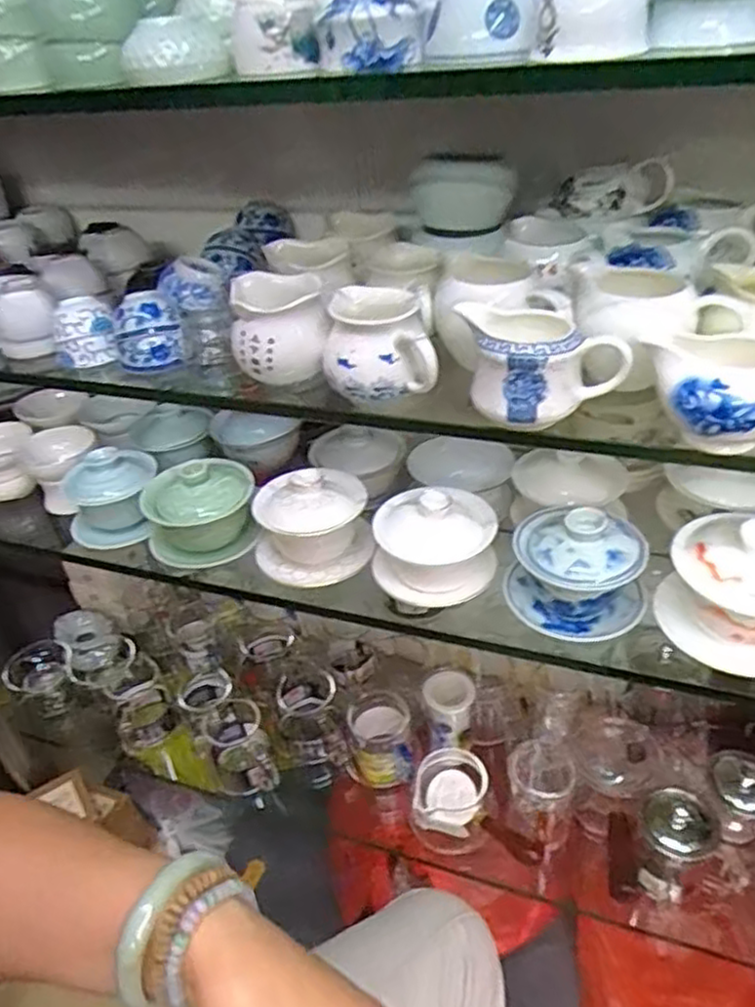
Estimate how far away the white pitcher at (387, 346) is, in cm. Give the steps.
Edge pixels: (370, 286), (370, 406)
Physical span ~ 8.3 cm
Span in pixels = 406 - 286 = 120 px
Focal length ~ 700 px
Depth = focal length * physical span / span in pixels = 700 * 8.3 / 120 = 48.4 cm
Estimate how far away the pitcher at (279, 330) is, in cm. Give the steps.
Edge pixels: (278, 274), (278, 388)
Physical span ~ 8.6 cm
Span in pixels = 388 - 274 = 114 px
Depth = focal length * physical span / span in pixels = 700 * 8.6 / 114 = 52.8 cm
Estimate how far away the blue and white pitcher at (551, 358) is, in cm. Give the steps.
Edge pixels: (474, 367), (631, 367)
Physical span ~ 10.0 cm
Span in pixels = 631 - 474 = 157 px
Depth = focal length * physical span / span in pixels = 700 * 10.0 / 157 = 44.6 cm
